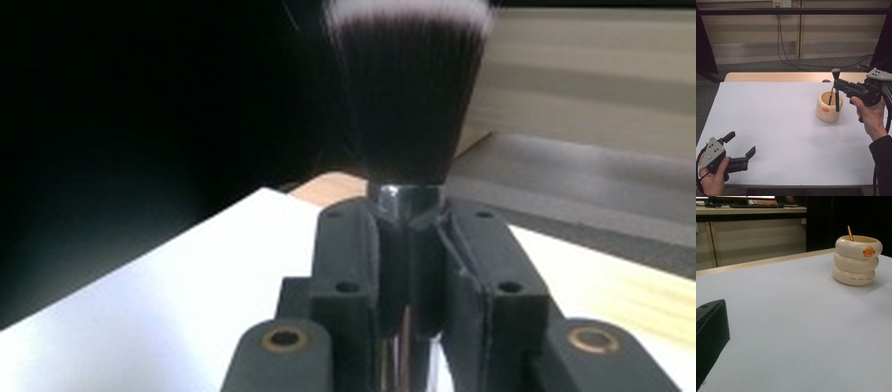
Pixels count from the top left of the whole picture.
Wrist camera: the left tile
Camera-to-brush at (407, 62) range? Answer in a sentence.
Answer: The scene depth at the brush at (407, 62) is 0.08 m.
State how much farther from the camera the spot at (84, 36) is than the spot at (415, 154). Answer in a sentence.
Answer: The spot at (84, 36) sits deeper in the scene than the spot at (415, 154), by 1.10 m.
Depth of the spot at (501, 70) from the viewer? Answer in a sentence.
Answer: Measured from the camera, the spot at (501, 70) is 1.65 m away.
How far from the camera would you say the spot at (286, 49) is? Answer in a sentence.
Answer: The photo places the spot at (286, 49) at a depth of 1.53 m.
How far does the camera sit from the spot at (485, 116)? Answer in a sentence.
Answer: The photo places the spot at (485, 116) at a depth of 1.76 m.
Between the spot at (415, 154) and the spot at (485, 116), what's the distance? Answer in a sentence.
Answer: From the spot at (415, 154) to the spot at (485, 116) it is 1.74 m.
